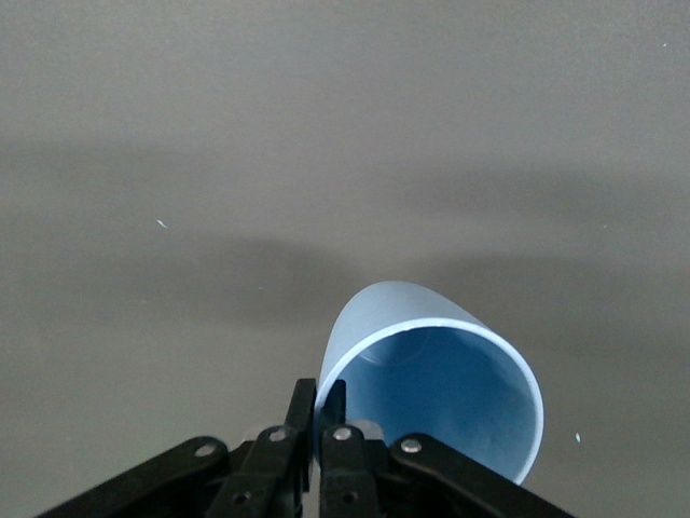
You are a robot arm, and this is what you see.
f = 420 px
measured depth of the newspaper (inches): Newspaper not visible
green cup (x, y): Can't see any green cup
pale-blue cup (x, y): (431, 378)
